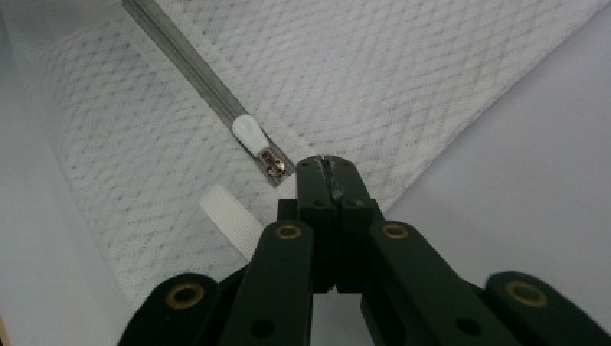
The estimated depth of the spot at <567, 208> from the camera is 102 millimetres.
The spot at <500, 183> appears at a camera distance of 110 millimetres.
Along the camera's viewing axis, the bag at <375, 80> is 135 millimetres out.
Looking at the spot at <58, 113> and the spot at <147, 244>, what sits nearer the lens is the spot at <147, 244>.
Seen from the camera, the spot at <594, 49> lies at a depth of 120 millimetres.
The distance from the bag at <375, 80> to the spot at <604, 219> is 92 millimetres.
